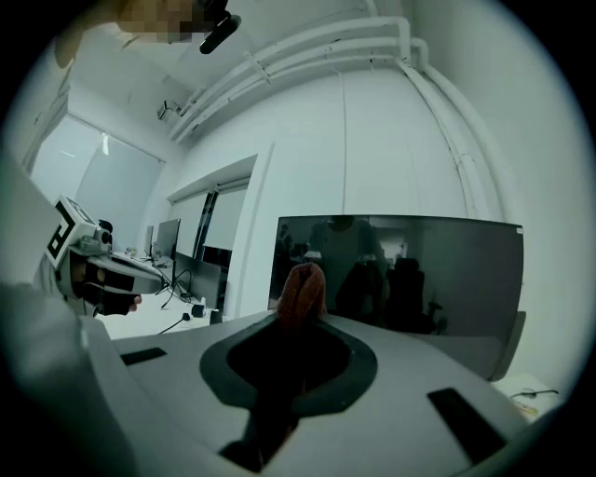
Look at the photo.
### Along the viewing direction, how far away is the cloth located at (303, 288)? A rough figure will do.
9 cm.

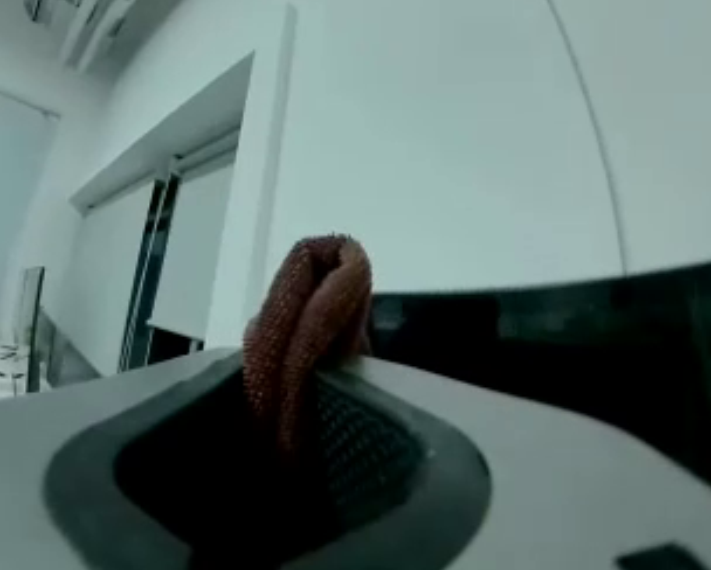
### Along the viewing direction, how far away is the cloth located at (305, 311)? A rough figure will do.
10 cm.

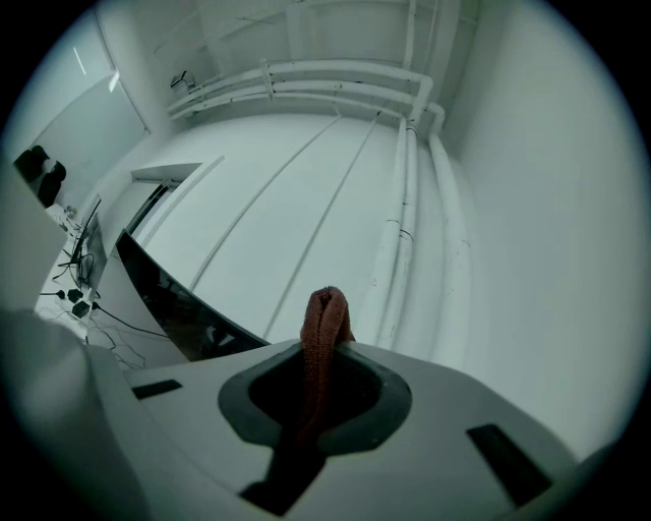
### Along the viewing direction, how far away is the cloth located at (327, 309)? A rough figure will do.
10 cm.

